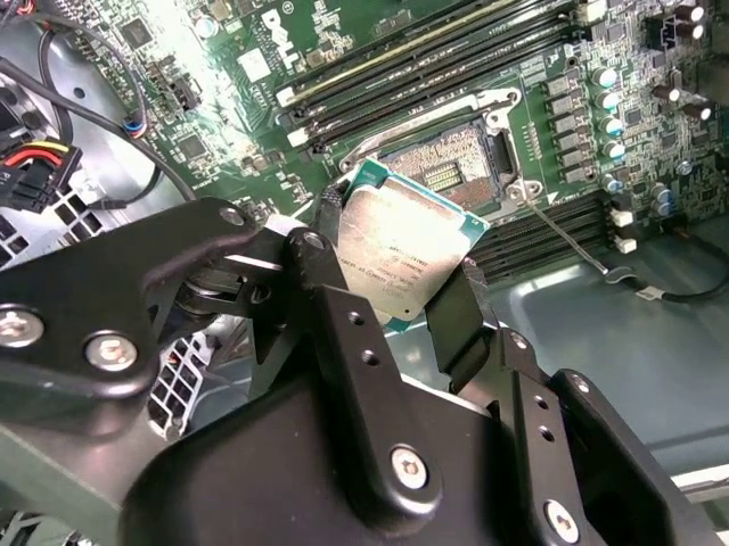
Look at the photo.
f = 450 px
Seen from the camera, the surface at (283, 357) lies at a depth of 9.8 centimetres.
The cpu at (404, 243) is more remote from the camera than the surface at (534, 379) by 3.6 centimetres.
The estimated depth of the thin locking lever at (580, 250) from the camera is 27.8 centimetres.
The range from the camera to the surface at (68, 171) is 22.0 centimetres.
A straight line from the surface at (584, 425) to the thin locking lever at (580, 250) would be 19.8 centimetres long.
